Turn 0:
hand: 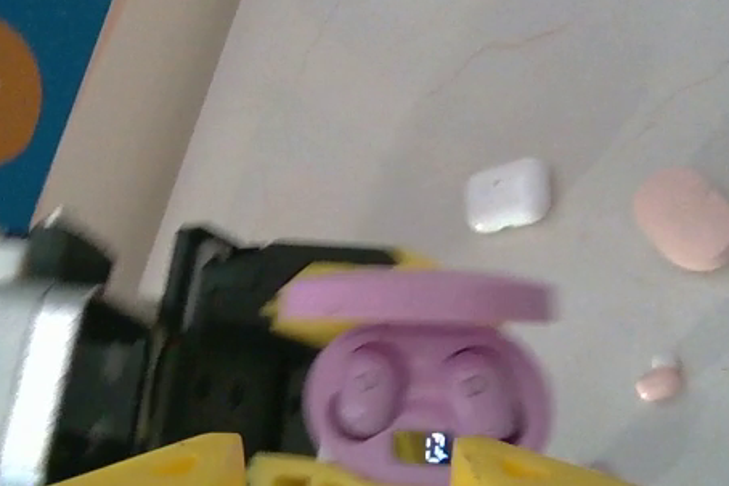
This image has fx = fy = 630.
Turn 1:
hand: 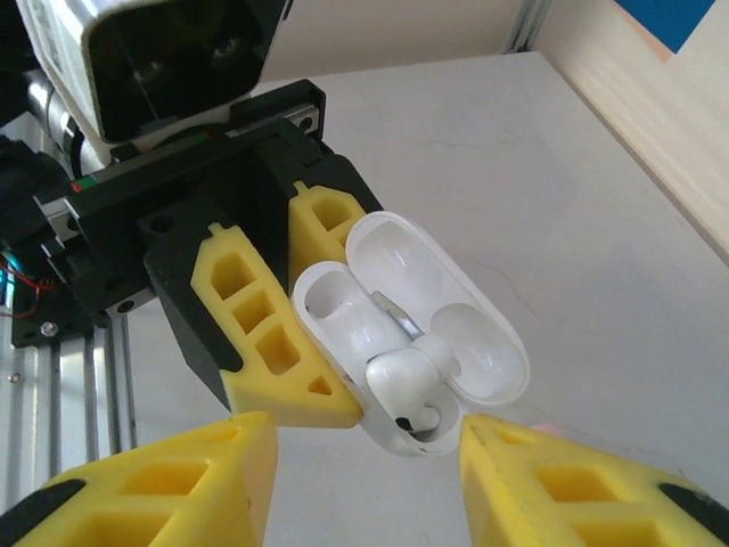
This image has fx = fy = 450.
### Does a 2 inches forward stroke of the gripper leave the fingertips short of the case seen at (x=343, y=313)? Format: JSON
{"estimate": false}

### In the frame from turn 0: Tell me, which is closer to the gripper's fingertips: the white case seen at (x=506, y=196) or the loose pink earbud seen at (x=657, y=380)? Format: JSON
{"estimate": "loose pink earbud"}

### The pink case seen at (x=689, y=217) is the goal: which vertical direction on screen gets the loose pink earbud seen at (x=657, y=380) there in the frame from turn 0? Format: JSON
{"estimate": "up"}

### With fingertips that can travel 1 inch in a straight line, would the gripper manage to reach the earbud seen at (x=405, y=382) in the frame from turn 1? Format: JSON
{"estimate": true}

